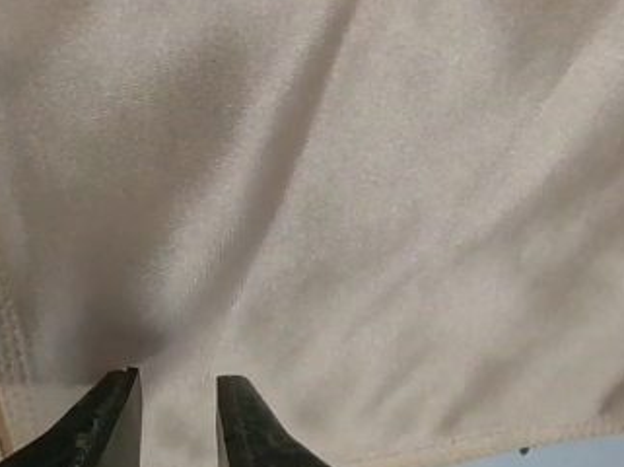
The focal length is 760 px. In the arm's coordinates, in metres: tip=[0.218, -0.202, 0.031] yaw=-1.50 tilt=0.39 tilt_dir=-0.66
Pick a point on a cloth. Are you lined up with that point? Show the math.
Cloth: at (409, 127)
Going straight down, the gripper lands at: (153, 328)
Error right in the image ~ 0.054 m
Error up in the image ~ 0.040 m
Image right, in the arm's axes = (cos(yaw), sin(yaw)) = (cos(-1.50), sin(-1.50)) = (0.071, -0.997)
Image up, in the arm's axes = (-sin(yaw), cos(yaw)) = (0.997, 0.071)
Move = error right * image right + error up * image up = 0.054 * (0.071, -0.997) + 0.040 * (0.997, 0.071) = (0.044, -0.051) m
Goal = tip + move = (0.218, -0.202) + (0.044, -0.051) = (0.262, -0.253) m
Distance to move = sqrt(0.044**2 + (-0.051)**2) = 0.067 m
Lined up (within 0.02 m)? 0.067 >= 0.02, so no
